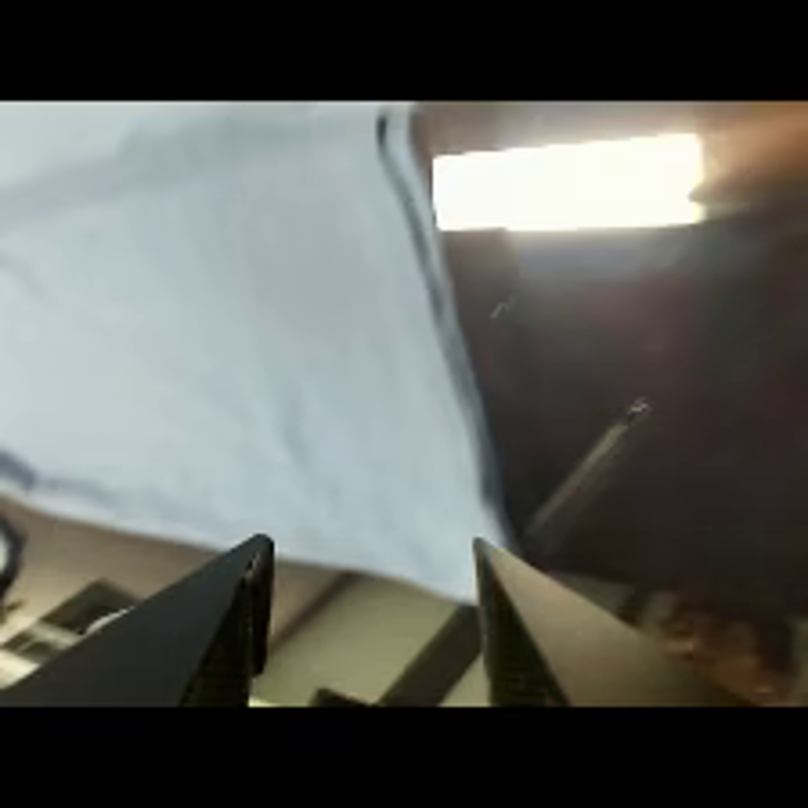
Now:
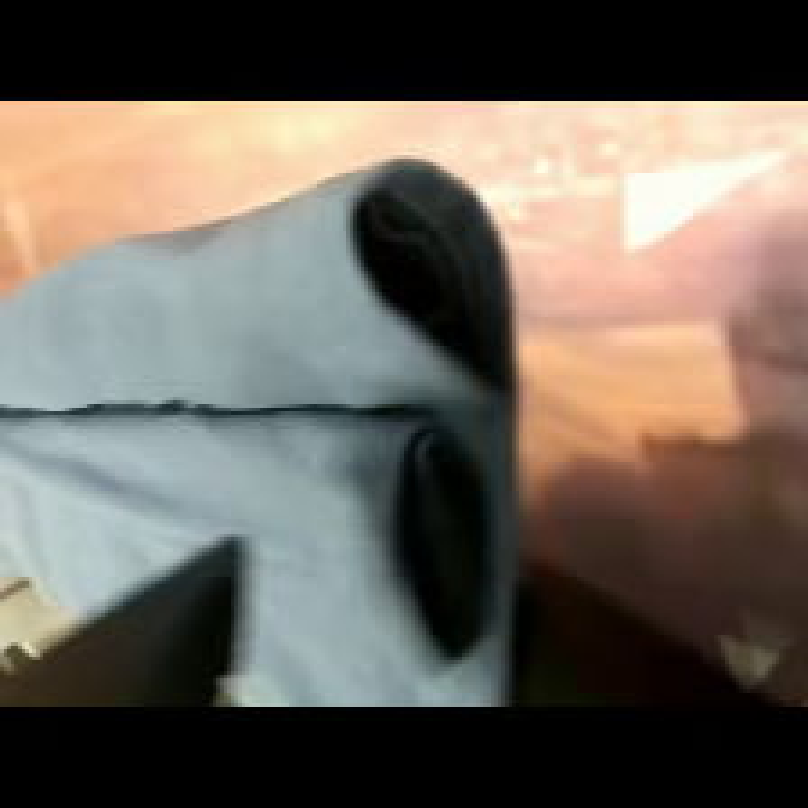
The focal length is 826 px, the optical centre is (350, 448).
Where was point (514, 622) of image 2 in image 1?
on the gripper
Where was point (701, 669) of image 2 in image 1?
on the gripper
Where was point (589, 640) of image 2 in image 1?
on the gripper
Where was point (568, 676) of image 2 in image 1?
on the gripper
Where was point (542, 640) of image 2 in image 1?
on the gripper
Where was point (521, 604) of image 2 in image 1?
on the gripper
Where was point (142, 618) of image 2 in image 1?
on the gripper
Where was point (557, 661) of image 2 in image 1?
on the gripper
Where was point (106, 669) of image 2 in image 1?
on the gripper
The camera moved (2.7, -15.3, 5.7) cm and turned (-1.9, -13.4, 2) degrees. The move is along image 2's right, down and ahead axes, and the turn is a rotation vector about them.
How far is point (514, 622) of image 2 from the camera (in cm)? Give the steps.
Same point in image 1: it moves with the camera, so can't triangulate
Depth ~ 15.1 cm
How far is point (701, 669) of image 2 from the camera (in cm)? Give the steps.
Same point in image 1: it moves with the camera, so can't triangulate
Depth ~ 11.1 cm
